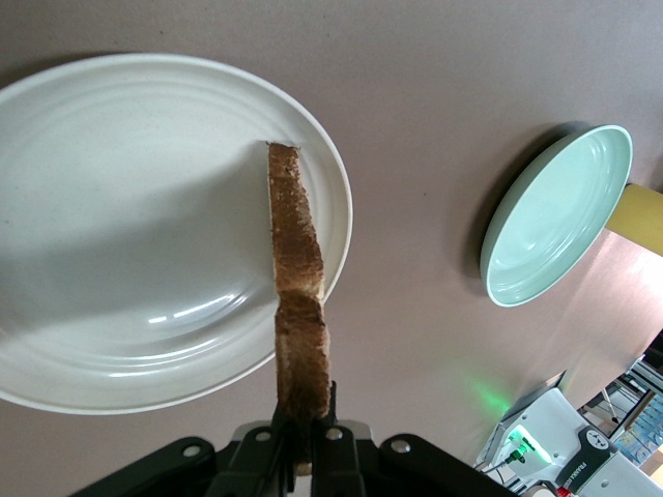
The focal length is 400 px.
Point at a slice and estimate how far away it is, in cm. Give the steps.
Position in the image: (303, 337)
Endpoints: (276, 283), (323, 281)
Size in the image = sqrt((323 - 276)^2 + (283 - 281)^2) = 47 px
Real size ≈ 1.5 cm
Depth = focal length * real size / size in the image = 400 * 1.5 / 47 = 12.8 cm
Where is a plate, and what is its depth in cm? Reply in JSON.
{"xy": [139, 295], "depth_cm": 21.0}
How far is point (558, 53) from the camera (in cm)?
30.2
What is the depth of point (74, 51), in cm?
15.6
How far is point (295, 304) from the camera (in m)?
0.120
